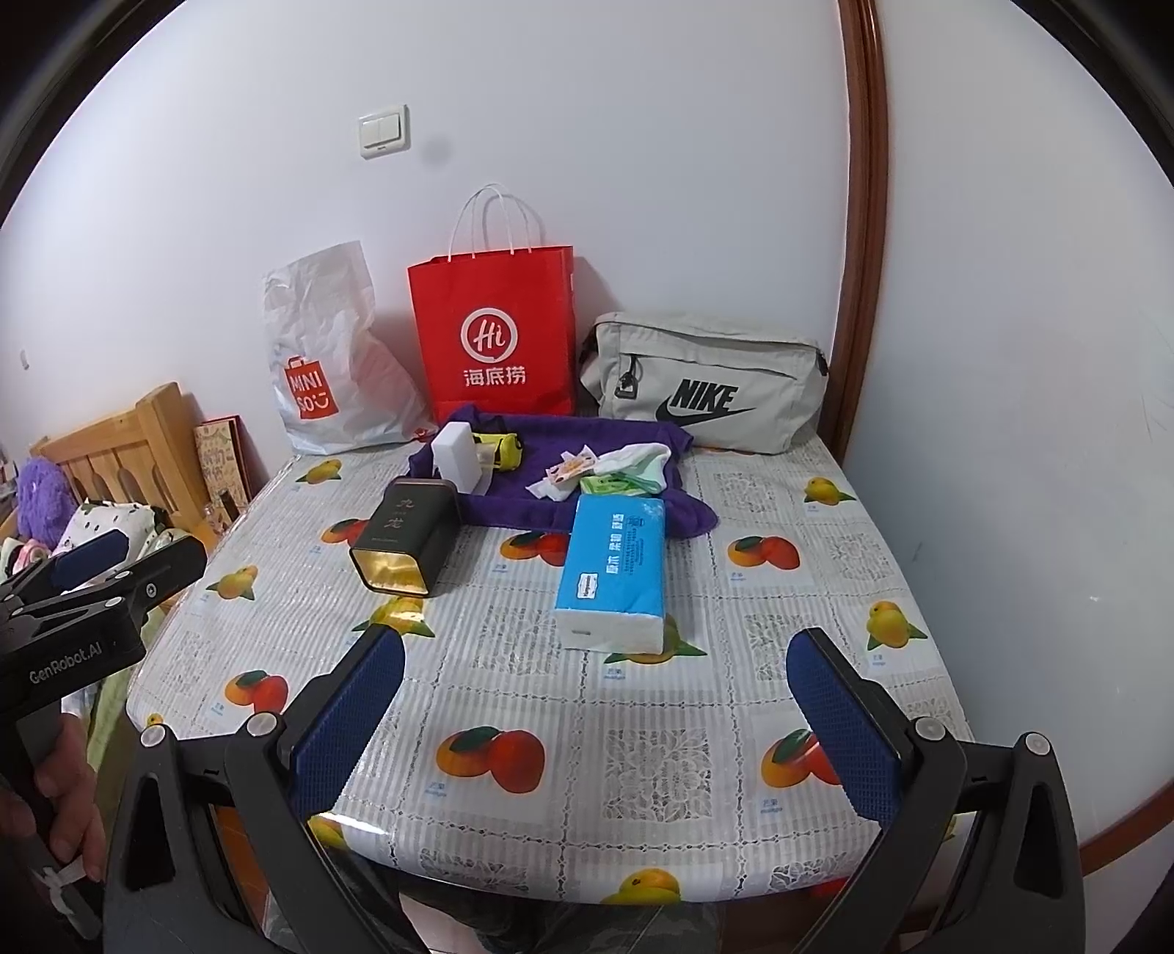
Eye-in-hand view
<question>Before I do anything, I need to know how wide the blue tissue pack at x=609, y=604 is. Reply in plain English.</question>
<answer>I'd say 85 mm.</answer>
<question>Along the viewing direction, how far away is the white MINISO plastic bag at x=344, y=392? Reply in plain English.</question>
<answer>I'd estimate 568 mm.</answer>
